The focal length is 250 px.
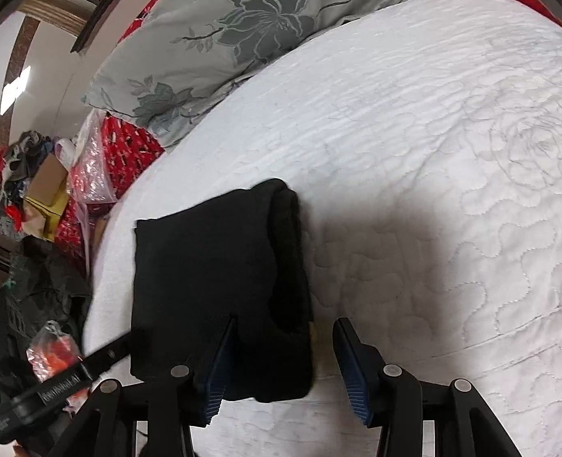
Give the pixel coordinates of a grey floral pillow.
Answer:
(235,39)

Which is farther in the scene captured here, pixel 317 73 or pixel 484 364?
pixel 317 73

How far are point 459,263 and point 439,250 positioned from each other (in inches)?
0.52

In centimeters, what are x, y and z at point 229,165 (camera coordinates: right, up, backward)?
(-5.5, 6.8, -26.1)

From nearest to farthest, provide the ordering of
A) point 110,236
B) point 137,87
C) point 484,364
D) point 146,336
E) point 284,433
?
point 484,364 < point 284,433 < point 146,336 < point 137,87 < point 110,236

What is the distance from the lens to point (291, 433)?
0.115m

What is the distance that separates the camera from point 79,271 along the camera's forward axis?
645 millimetres

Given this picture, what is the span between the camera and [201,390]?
0.215ft

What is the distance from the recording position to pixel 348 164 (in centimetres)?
16.5

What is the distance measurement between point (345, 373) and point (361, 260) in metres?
0.065

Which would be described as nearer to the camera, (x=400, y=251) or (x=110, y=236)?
(x=400, y=251)

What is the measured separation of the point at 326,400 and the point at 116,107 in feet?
1.900

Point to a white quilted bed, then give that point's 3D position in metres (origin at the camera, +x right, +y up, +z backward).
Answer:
(439, 149), at (0.096, 0.052, -0.127)

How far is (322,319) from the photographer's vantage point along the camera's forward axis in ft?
0.444

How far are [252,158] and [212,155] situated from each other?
9.0cm

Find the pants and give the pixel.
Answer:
(219, 279)

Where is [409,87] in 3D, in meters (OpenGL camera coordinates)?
(0.101, 0.116, -0.159)

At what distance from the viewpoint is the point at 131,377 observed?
0.242 m

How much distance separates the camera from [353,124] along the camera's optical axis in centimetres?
17.9

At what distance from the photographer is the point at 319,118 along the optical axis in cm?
20.6
